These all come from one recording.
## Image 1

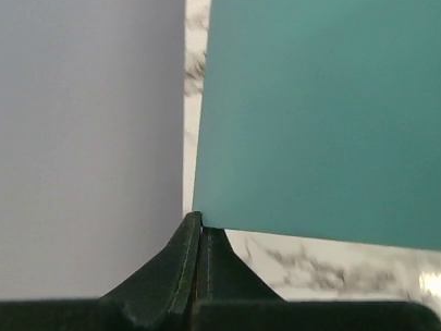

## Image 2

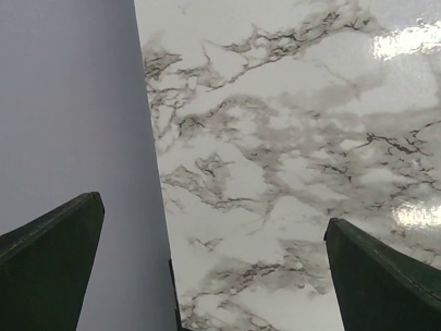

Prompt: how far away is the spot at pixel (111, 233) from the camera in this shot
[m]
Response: 0.362m

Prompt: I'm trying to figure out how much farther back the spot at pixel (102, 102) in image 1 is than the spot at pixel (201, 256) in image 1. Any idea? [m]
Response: 0.201m

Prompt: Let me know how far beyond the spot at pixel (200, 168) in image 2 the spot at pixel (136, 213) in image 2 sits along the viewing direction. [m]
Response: 0.051m

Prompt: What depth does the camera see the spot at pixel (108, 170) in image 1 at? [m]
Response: 0.315m

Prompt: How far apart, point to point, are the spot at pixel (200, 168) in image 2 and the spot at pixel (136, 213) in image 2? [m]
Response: 0.089m

